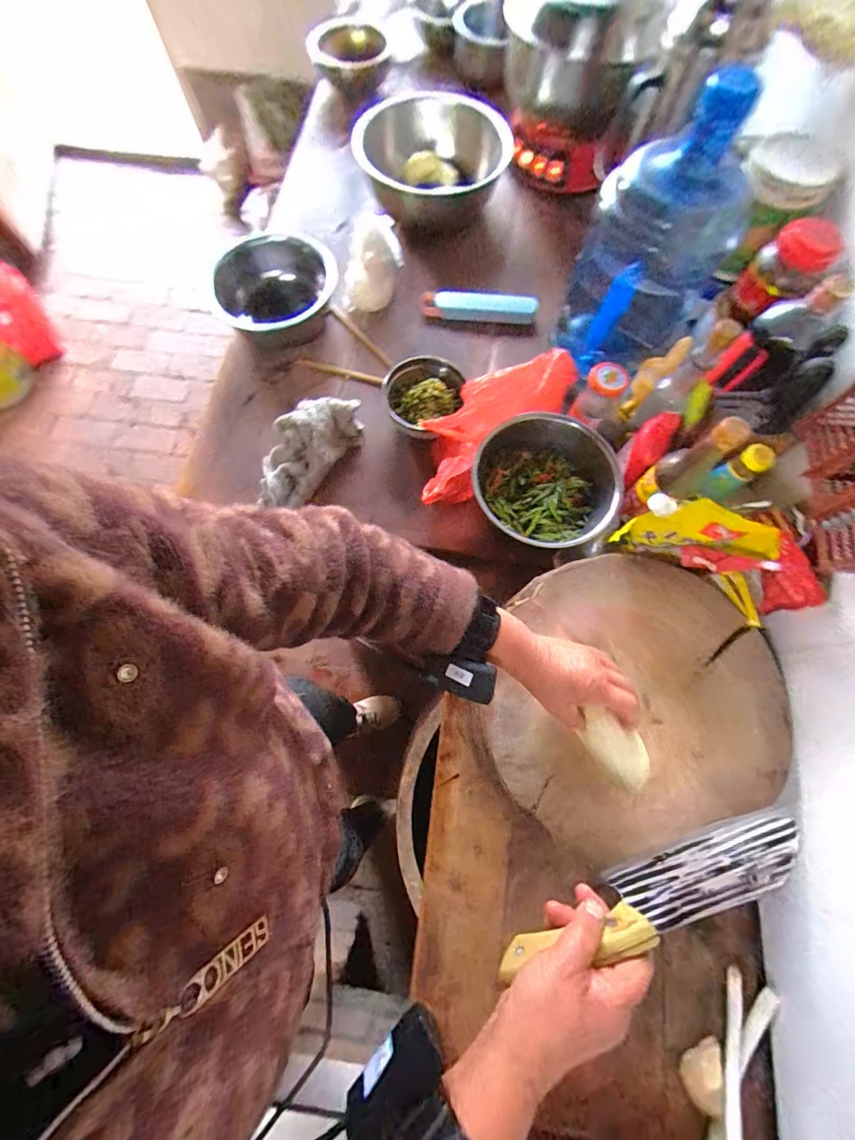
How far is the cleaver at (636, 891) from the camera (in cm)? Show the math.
Edges: (498, 977), (798, 829)
True size ≈ 27.0 cm
Size in the image = √((798 - 498)² + (977 - 829)²) = 335 px
Focal length ≈ 410 px
Depth = focal length · true size / size in the image = 410 · 27.0 / 335 = 33.0 cm
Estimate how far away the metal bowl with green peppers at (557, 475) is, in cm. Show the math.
Edges: (472, 482), (623, 482)
True size ≈ 24.5 cm
Size in the image = 623 - 472 = 151 px
Depth = focal length · true size / size in the image = 410 · 24.5 / 151 = 66.5 cm
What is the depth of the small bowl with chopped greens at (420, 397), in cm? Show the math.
Edges: (423, 356), (423, 440)
True size ≈ 14.9 cm
Size in the image = 440 - 356 = 84 px
Depth = focal length · true size / size in the image = 410 · 14.9 / 84 = 72.7 cm
